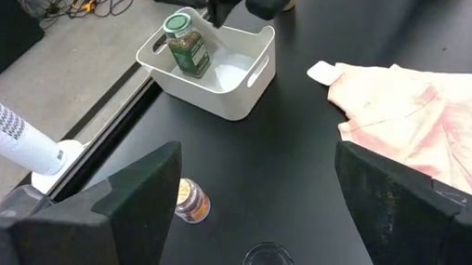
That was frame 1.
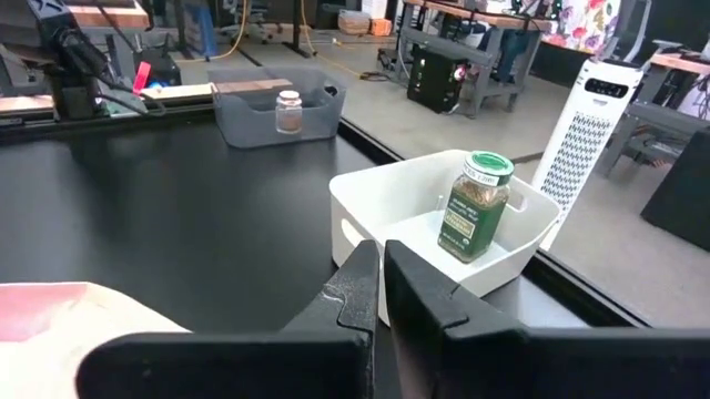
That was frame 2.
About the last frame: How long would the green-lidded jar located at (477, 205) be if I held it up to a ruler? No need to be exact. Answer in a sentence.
Based on the photo, the length of the green-lidded jar located at (477, 205) is estimated at 11 cm.
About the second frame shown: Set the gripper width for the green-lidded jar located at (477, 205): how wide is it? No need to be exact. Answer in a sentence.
A gripper closing on the green-lidded jar located at (477, 205) needs an opening of about 5 cm.
